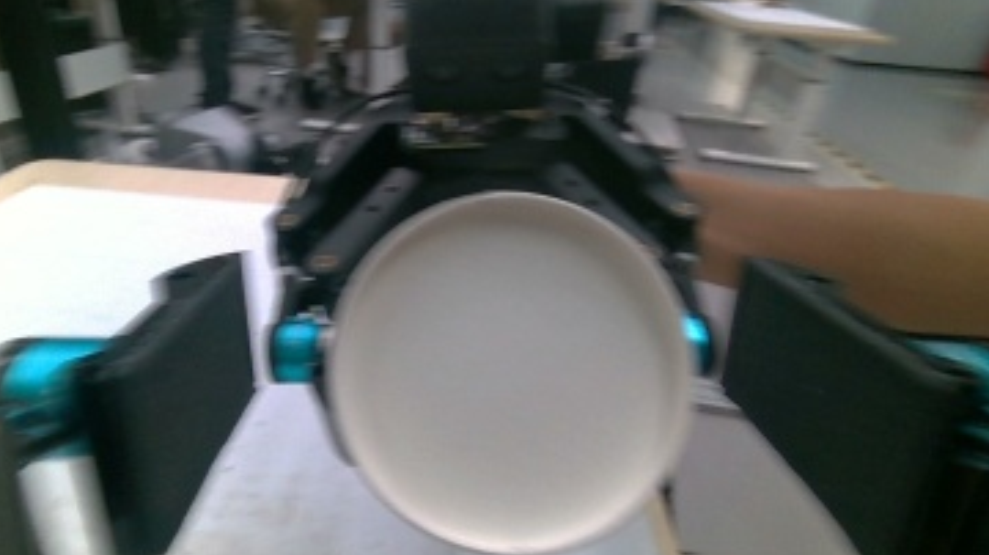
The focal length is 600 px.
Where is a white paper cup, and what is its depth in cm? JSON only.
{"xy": [509, 369], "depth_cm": 11.3}
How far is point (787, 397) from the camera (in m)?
0.089
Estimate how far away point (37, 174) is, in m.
0.603
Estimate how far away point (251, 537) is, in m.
0.252
